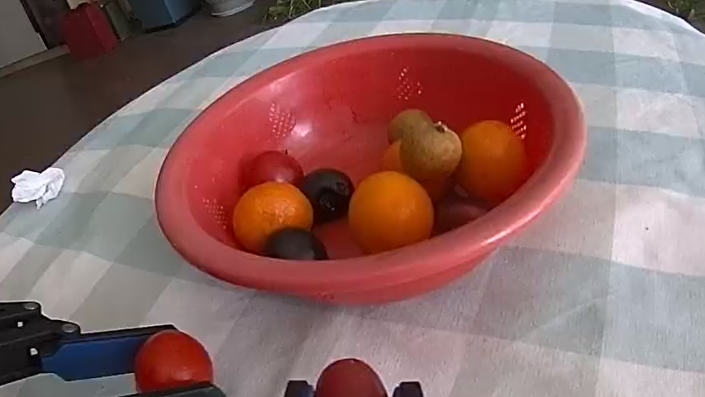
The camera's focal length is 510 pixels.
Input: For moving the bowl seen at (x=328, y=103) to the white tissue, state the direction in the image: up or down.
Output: down
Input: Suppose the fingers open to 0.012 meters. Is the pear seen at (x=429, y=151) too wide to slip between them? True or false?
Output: True
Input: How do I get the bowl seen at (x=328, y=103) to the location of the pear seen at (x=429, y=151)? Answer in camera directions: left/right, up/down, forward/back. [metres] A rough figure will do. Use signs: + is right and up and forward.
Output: [0.05, -0.05, -0.09]
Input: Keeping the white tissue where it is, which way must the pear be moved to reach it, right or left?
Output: left
